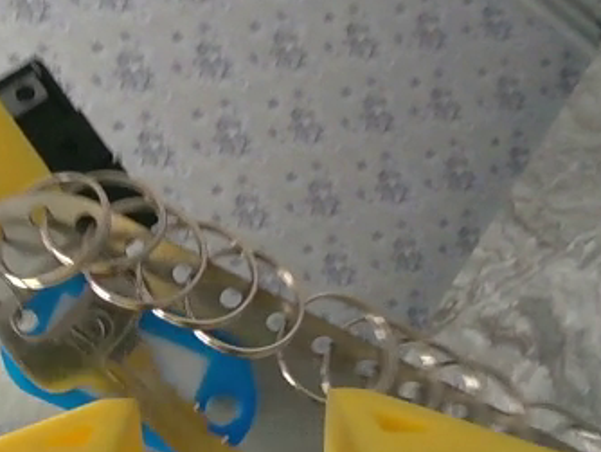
In this image, the depth of the spot at pixel (243, 301) is roughly 13.0cm.
Seen from the camera, the spot at pixel (74, 51) lies at a depth of 71.3cm.
The range from the camera to the spot at pixel (492, 42) is 85.4cm.
As far as I can tell, the spot at pixel (405, 144) is 84.6cm from the camera.
distance from the spot at pixel (492, 42) to the spot at pixel (243, 301) is roughly 79.7cm
In this image, the depth of the spot at pixel (553, 283) is roughly 69.2cm.
The picture puts the spot at pixel (269, 94) at a depth of 78.5cm.
As far as I can tell, the spot at pixel (592, 110) is 77.5cm from the camera.
